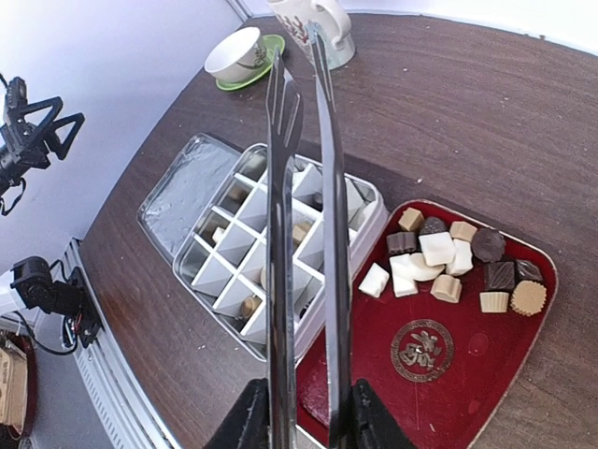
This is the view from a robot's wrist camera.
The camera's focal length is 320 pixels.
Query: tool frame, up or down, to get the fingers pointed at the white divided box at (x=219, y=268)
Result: Down
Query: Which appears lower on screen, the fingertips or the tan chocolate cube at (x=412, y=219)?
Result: The fingertips
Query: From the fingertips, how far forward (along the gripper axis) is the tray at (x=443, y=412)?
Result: 2.8 in
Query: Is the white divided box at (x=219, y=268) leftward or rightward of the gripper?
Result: Left
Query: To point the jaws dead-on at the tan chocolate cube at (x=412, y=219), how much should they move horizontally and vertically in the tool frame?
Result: 3.8 in right, then 0.8 in down
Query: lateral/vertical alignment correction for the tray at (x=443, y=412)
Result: 4.5 in right, then 5.6 in down
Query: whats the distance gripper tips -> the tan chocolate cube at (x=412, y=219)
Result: 8.4 in
